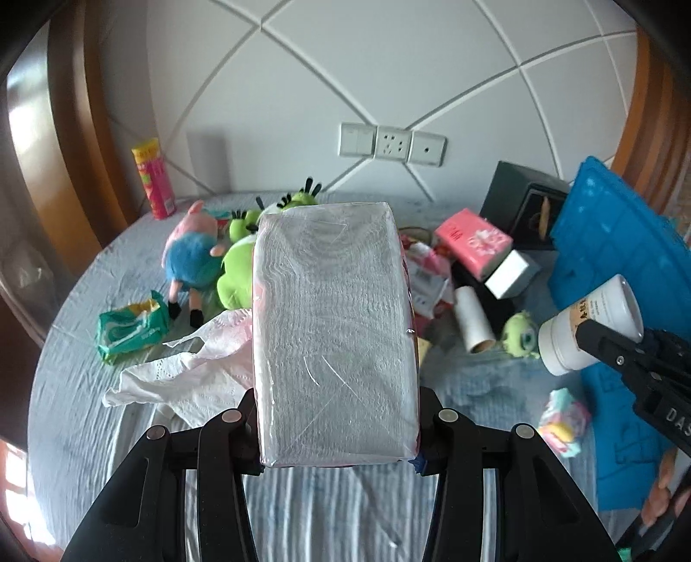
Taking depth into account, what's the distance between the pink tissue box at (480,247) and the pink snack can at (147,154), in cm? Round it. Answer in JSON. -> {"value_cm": 70}
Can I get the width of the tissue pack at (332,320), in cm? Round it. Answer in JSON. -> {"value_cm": 5}
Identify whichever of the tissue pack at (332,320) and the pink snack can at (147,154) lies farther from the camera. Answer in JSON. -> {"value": "pink snack can"}
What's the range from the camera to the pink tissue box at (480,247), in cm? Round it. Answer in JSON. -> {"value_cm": 38}
